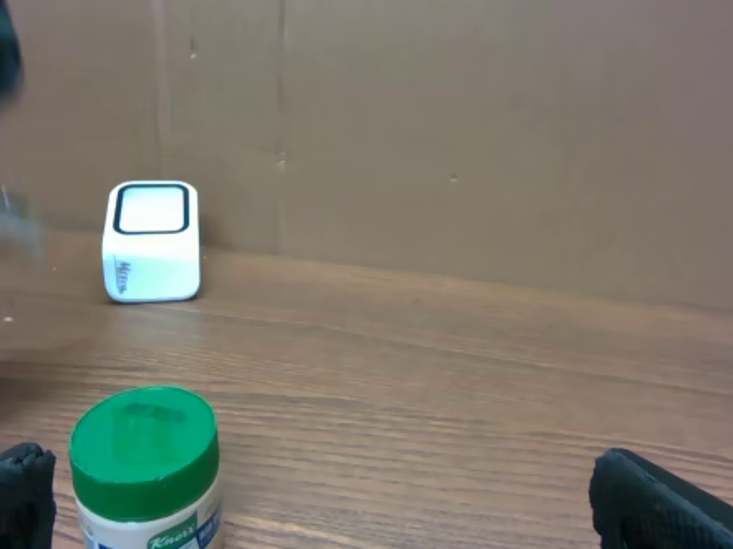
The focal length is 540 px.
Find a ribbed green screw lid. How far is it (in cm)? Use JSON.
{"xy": [146, 433], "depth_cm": 24.7}
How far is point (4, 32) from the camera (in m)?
0.296
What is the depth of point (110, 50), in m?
0.600
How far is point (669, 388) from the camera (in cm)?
45.4
